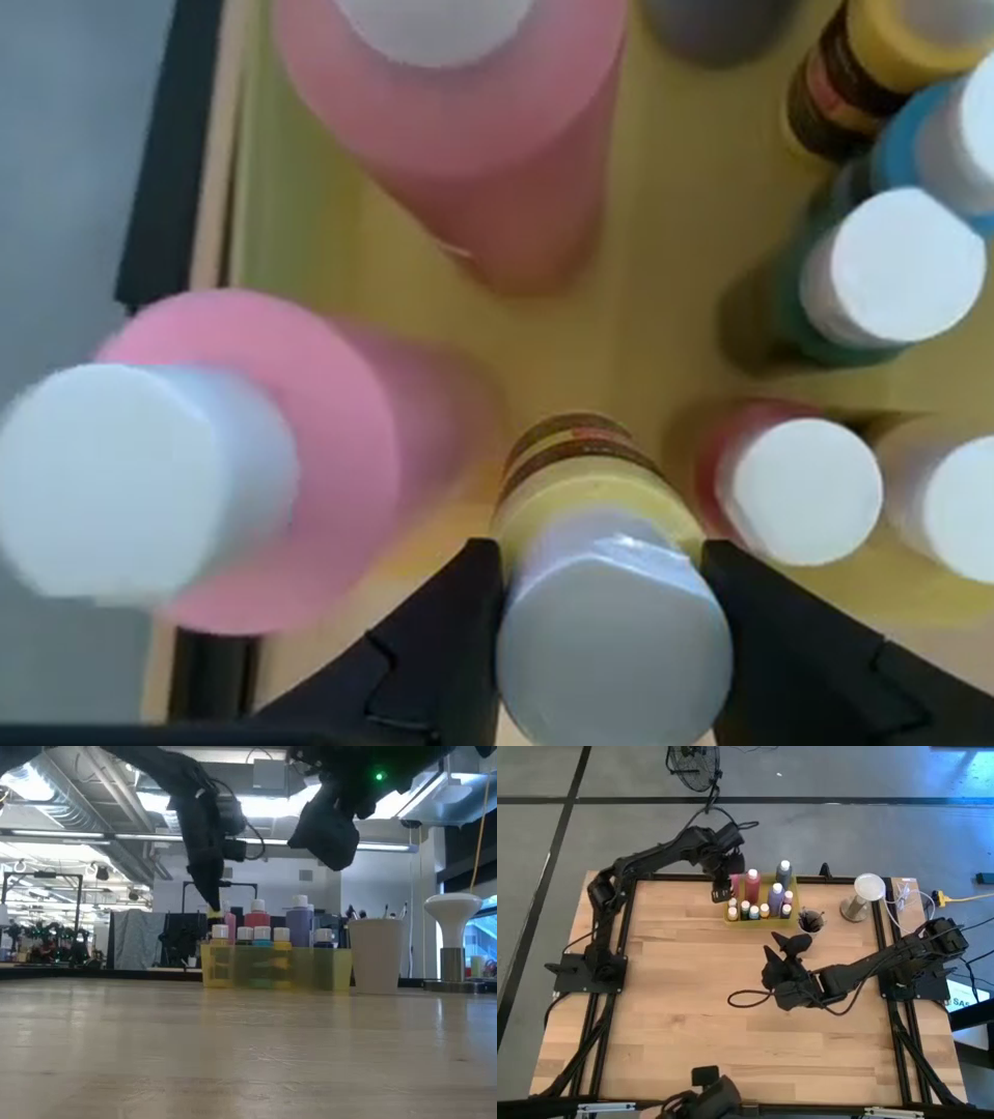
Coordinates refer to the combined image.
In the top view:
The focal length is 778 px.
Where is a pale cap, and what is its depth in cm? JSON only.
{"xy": [614, 652], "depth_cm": 8.5}
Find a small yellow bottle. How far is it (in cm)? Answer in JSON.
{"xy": [585, 481], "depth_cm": 10.9}
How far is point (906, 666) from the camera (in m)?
0.070
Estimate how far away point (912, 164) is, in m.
0.155
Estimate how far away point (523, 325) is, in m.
0.242
